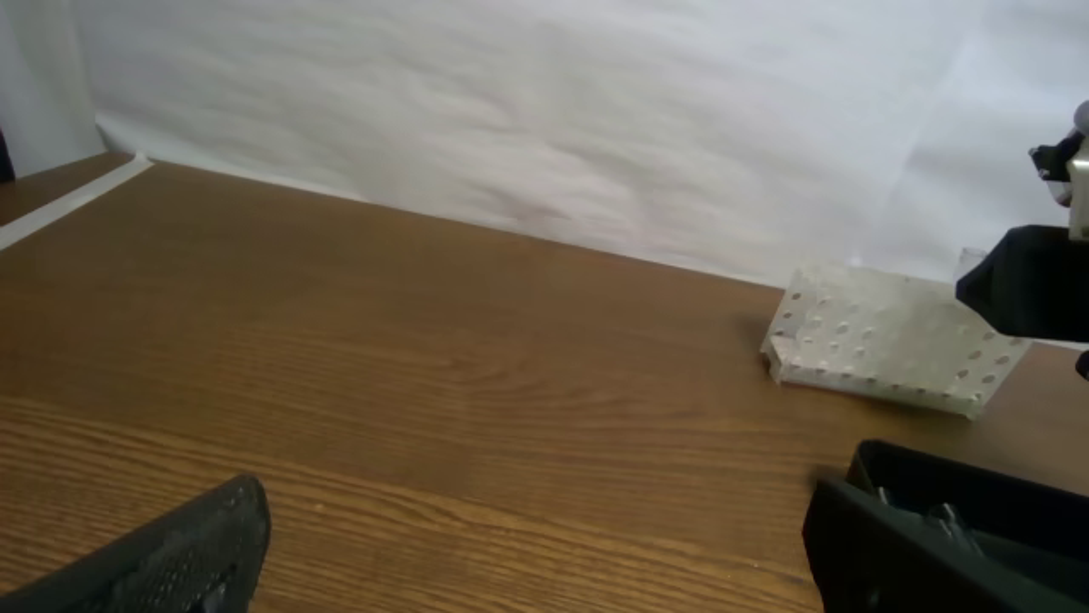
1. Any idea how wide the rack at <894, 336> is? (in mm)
104 mm
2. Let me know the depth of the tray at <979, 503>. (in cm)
33.7 cm
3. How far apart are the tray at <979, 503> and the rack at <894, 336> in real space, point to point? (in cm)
14.2 cm
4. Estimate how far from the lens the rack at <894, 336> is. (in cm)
43.9 cm
